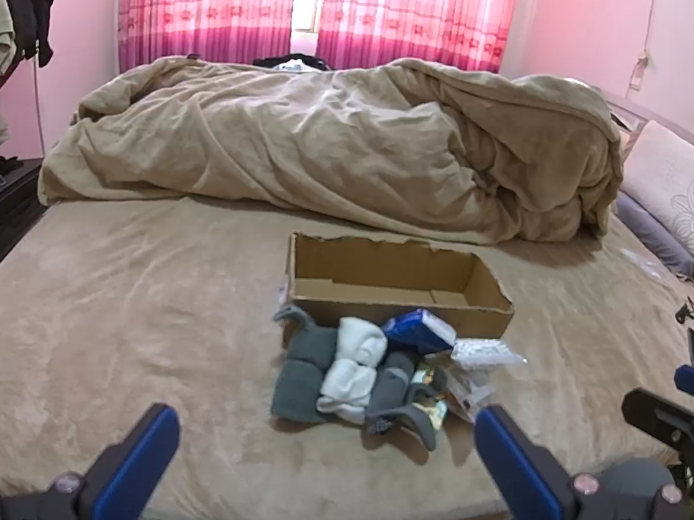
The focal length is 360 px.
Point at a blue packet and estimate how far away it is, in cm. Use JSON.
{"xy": [421, 330], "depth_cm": 32.2}
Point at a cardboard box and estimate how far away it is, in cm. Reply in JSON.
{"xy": [348, 276], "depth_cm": 46.2}
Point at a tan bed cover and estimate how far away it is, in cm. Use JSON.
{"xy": [119, 307], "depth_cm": 38.4}
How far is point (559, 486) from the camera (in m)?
0.066
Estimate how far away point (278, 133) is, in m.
0.545
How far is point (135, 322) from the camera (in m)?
0.372
